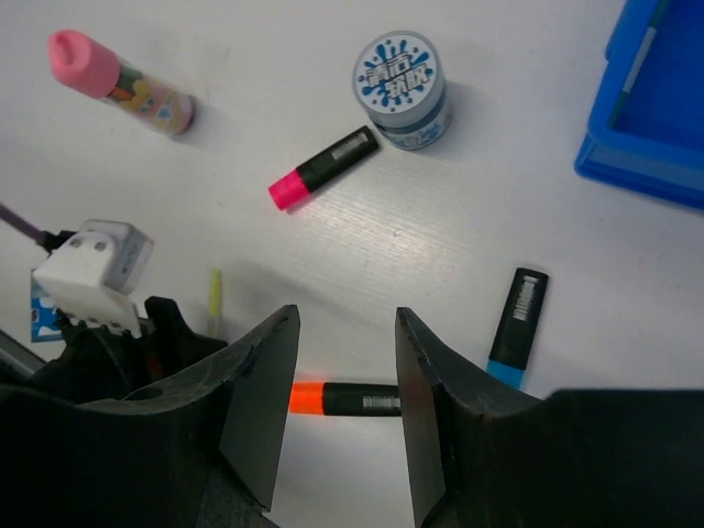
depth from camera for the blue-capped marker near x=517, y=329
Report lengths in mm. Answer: The depth is 315 mm.
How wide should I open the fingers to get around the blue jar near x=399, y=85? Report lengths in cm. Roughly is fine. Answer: The blue jar near x=399, y=85: about 6 cm.
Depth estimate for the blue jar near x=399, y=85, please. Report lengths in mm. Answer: Close to 298 mm.
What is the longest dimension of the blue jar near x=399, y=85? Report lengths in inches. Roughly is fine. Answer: About 3 in.
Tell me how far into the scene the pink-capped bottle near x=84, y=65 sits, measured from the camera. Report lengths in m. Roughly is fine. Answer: Roughly 0.32 m from the viewpoint.
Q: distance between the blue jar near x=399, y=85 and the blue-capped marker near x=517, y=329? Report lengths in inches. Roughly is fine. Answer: ~8 in
